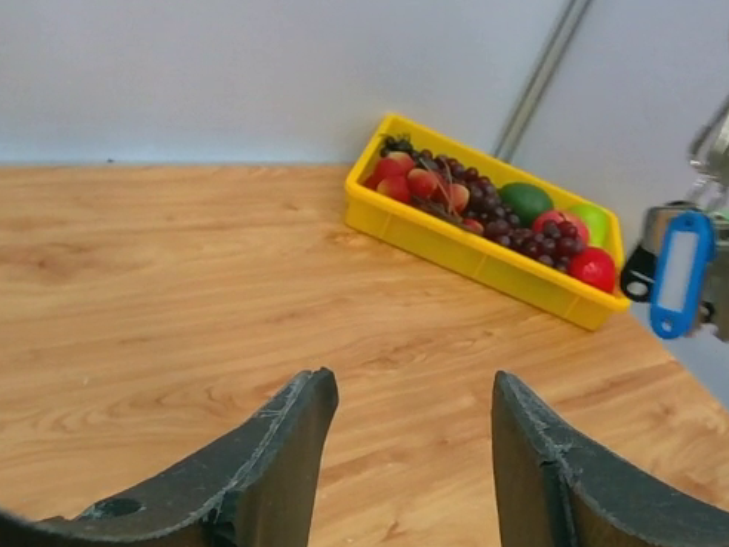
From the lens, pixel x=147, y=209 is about 69.7 cm away.
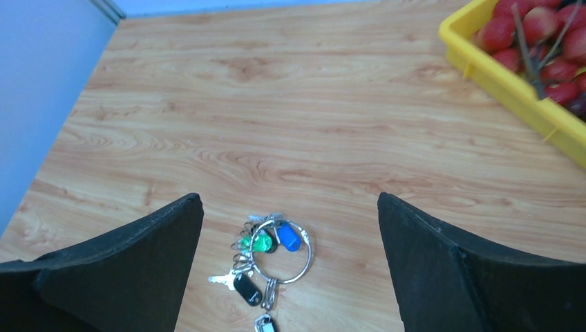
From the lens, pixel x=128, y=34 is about 72.0 cm away.
